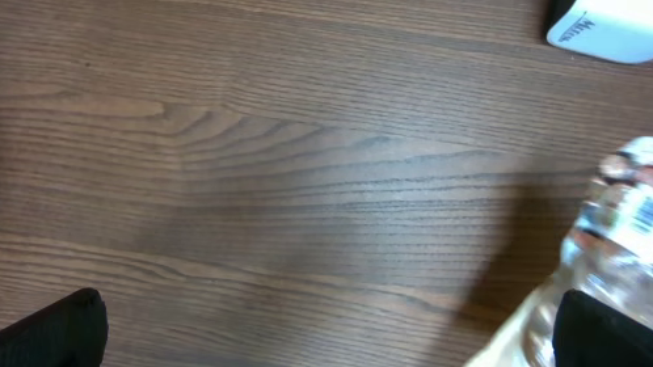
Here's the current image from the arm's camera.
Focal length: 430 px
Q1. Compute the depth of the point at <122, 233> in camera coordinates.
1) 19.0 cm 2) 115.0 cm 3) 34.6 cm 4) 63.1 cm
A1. 3) 34.6 cm

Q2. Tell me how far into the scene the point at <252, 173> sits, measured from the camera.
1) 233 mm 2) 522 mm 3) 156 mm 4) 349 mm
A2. 4) 349 mm

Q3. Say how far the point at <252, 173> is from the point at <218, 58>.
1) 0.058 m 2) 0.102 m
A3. 2) 0.102 m

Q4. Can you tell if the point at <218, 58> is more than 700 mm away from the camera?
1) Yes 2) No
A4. 2) No

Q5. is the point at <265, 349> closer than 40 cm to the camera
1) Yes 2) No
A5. 1) Yes

